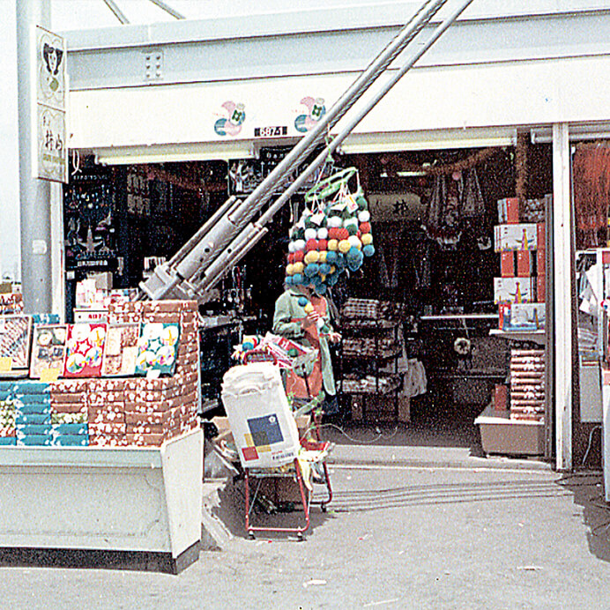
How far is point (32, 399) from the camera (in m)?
5.10
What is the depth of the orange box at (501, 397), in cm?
820.3
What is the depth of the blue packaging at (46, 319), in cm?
544.9
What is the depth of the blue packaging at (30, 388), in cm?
512.5
